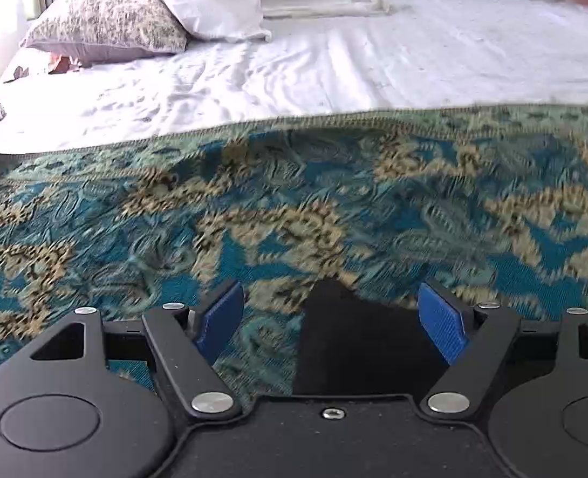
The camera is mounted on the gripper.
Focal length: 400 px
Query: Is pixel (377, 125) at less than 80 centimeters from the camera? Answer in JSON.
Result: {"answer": true}
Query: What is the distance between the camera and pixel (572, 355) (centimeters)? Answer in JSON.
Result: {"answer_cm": 6.8}
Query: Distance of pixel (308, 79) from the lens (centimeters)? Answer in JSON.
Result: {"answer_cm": 57.4}
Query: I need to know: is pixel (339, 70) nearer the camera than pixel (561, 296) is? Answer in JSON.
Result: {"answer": false}
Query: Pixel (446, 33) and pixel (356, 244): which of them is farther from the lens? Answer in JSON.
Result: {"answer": "pixel (446, 33)"}
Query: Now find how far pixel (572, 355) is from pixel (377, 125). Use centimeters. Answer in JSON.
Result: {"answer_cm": 34.7}
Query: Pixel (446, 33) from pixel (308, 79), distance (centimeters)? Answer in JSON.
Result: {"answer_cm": 42.0}
